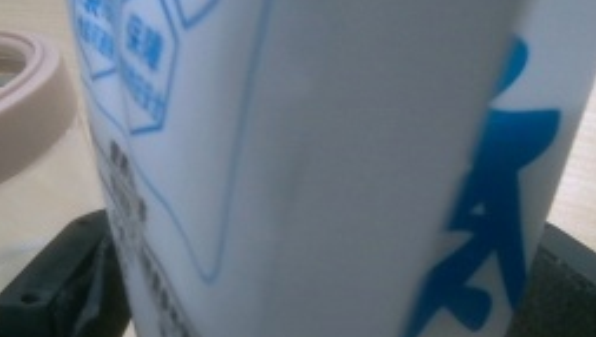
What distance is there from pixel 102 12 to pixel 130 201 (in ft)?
0.070

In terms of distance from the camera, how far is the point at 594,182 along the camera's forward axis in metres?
0.241

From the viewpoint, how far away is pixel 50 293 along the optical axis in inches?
3.03

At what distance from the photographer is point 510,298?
63mm

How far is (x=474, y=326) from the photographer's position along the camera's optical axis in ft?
0.205

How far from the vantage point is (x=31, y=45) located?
14.2cm

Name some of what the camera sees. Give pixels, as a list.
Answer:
- pouch (323,156)

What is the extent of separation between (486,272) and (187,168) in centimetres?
4.2

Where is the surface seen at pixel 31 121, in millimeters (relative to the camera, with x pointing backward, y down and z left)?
(-119, -11, 64)

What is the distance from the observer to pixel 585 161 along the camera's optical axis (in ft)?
0.836

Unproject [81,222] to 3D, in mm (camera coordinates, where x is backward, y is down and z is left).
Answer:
(-103, 11, 45)

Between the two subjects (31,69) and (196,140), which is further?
(31,69)

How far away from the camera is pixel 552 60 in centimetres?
5.0

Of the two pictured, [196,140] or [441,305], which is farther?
[441,305]

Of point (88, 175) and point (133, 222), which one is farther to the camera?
point (88, 175)

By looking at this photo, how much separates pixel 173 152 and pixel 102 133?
0.026 m

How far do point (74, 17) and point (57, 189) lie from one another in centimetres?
8.7

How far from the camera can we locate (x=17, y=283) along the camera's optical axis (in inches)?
3.12
